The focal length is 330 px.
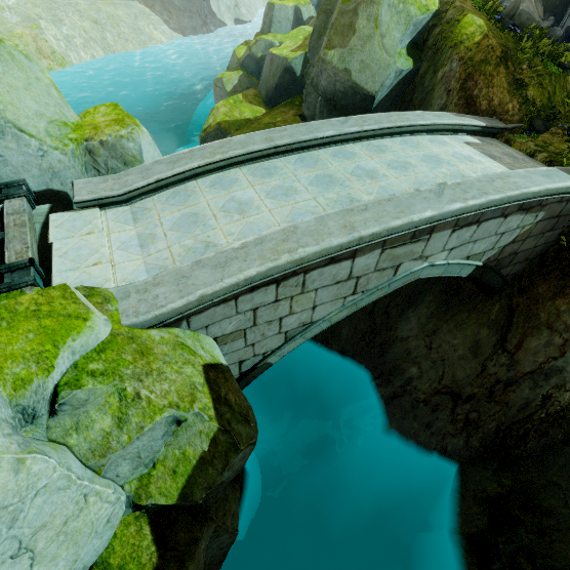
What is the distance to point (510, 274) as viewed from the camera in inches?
355

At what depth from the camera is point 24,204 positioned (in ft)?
19.3

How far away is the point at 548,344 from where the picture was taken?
8854 millimetres

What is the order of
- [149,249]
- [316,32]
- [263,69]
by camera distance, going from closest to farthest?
[149,249] < [316,32] < [263,69]

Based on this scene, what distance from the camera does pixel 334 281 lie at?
18.7 ft

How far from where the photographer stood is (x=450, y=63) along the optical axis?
33.6 ft

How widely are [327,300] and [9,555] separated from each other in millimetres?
5004

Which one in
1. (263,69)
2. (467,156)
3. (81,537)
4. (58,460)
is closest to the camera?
(58,460)

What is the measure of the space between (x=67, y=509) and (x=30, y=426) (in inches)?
35.3

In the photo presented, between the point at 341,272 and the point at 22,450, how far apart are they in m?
4.59

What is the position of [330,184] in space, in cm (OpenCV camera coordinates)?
(88, -195, 643)

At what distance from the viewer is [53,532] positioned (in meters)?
3.09

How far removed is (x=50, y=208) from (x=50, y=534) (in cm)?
552

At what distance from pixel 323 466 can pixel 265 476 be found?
2.22m

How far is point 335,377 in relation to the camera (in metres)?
13.4

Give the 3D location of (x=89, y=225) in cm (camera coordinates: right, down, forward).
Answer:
(-344, -105, 580)

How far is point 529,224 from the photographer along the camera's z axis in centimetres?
735

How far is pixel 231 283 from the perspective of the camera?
14.5ft

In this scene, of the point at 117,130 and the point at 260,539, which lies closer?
the point at 117,130

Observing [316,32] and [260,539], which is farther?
[316,32]

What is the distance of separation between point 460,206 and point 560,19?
33.6 meters

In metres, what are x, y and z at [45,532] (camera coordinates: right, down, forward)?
(-2.26, 2.34, 3.01)

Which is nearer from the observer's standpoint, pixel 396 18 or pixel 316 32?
pixel 396 18
